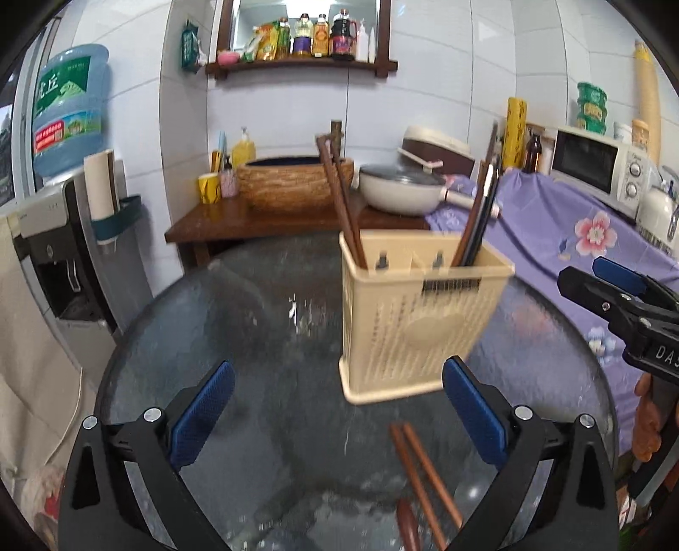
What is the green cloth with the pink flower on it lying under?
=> The cloth with the pink flower is purple, not green, and it lies under the microwave.
I need the depth offset of the white pan at (x=399, y=191) relative to the spot at (x=542, y=350), please.
=> 383 millimetres.
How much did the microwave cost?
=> Can't tell from the photo.
When you look at this picture and think about how far things are from the camera, which would you say is nearer, the spot at (x=269, y=236) or the cream plastic utensil holder at (x=420, y=322)?
=> The cream plastic utensil holder at (x=420, y=322).
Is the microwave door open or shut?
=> The microwave door is shut.
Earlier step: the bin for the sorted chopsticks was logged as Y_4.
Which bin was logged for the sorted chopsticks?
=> The bin logged for the sorted chopsticks was Y_4.
